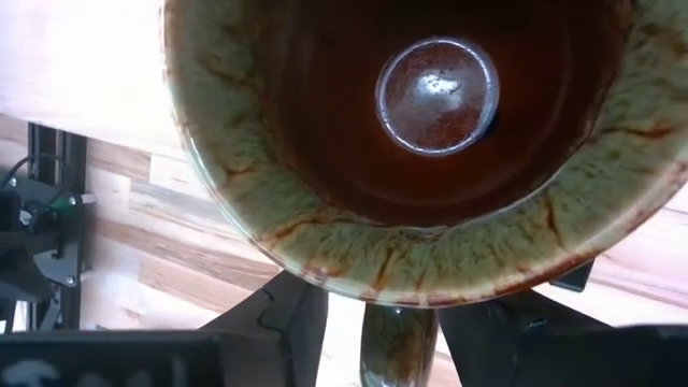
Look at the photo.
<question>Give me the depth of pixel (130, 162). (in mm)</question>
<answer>about 426mm</answer>
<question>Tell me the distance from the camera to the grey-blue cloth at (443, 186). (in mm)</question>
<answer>grey-blue cloth not found</answer>
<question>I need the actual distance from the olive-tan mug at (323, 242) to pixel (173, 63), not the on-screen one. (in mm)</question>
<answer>about 44mm</answer>
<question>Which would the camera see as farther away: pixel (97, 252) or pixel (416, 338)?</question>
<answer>pixel (97, 252)</answer>
